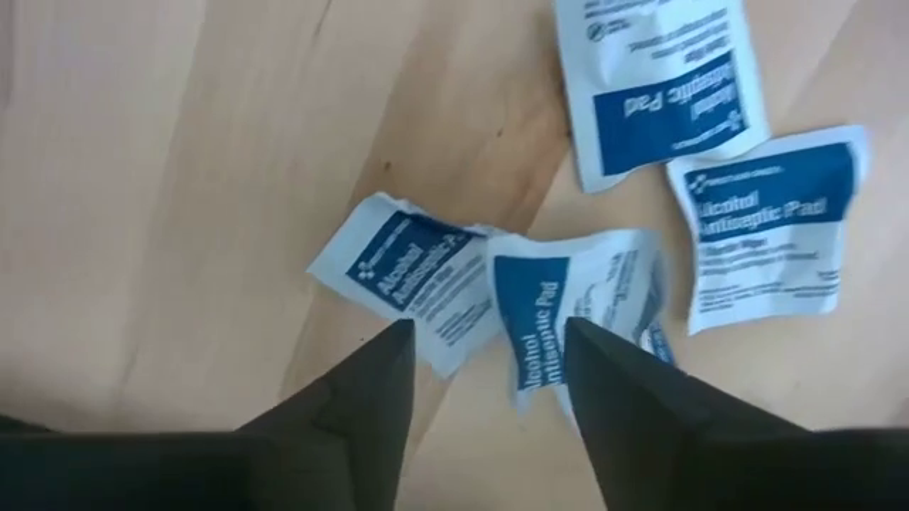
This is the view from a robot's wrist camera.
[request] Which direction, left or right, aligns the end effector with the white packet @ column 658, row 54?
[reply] right
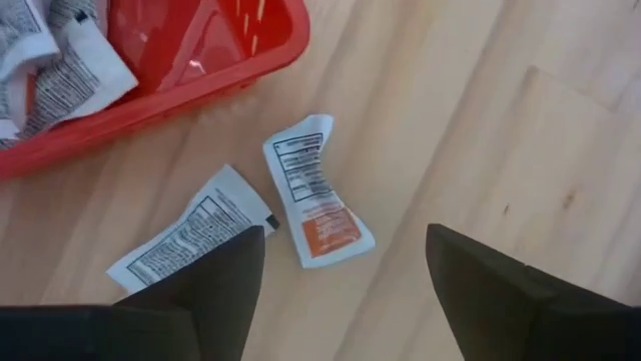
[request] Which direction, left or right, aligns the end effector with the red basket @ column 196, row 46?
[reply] left
